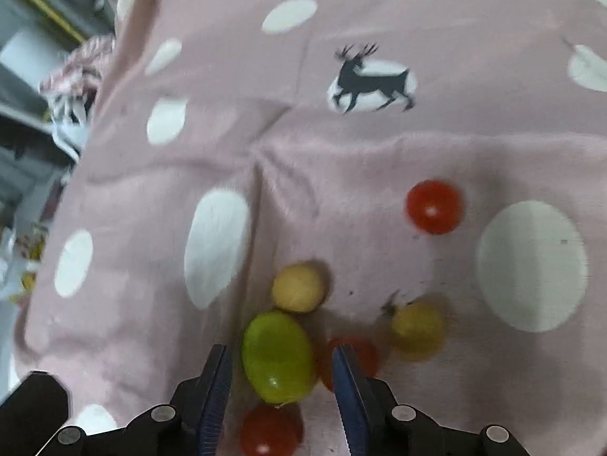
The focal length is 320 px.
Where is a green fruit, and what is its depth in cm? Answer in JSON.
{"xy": [278, 358], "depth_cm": 14.0}
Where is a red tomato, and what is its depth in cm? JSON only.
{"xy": [432, 203], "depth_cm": 14.2}
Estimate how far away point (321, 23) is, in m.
0.257
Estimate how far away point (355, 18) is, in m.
0.238
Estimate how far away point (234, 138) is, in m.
0.218
